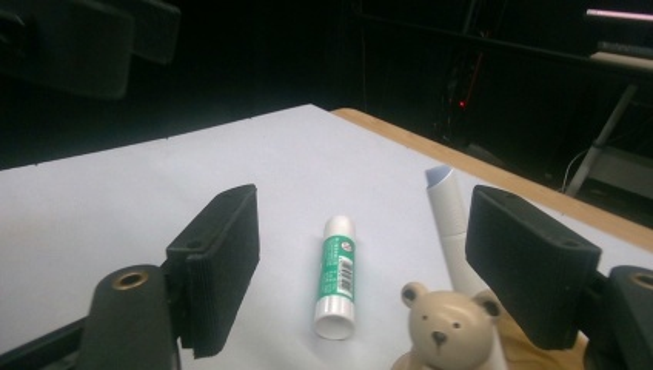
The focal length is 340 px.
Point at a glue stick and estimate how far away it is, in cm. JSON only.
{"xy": [334, 307], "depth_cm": 19.9}
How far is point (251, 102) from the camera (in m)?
1.311
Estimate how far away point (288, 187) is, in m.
0.352
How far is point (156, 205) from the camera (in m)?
0.301
